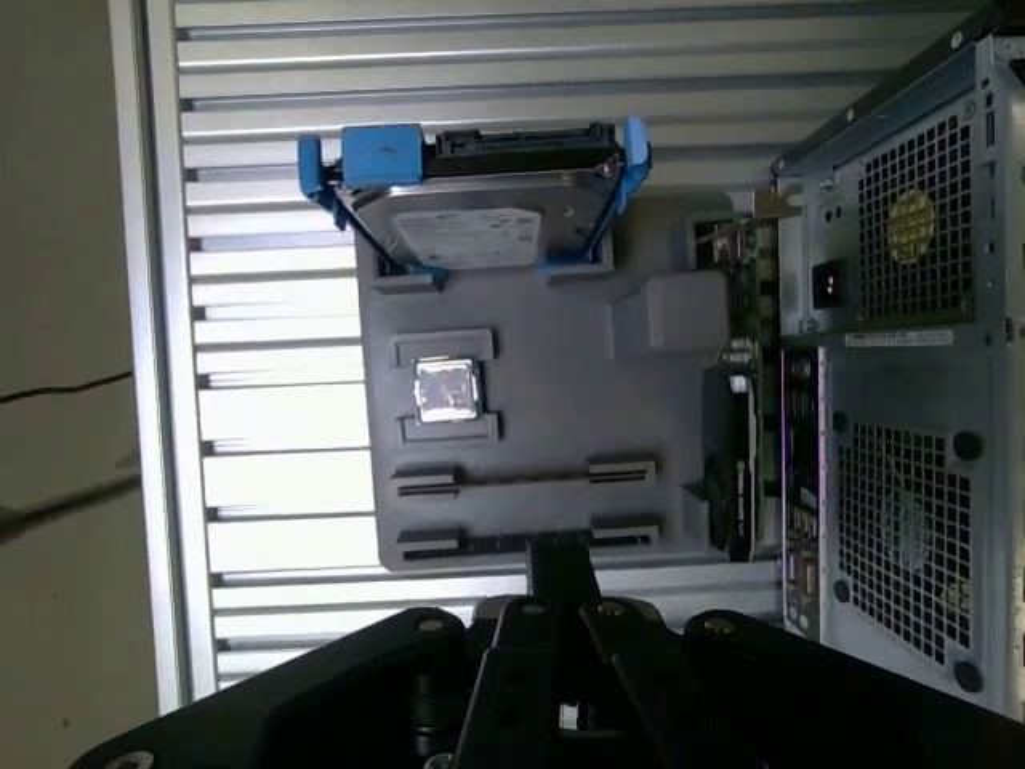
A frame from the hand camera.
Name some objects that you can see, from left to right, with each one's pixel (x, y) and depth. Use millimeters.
- silver cpu chip: [446, 390], 348 mm
- hard drive: [455, 201], 225 mm
- gray plastic tray: [593, 418], 361 mm
- metal computer case: [902, 268], 272 mm

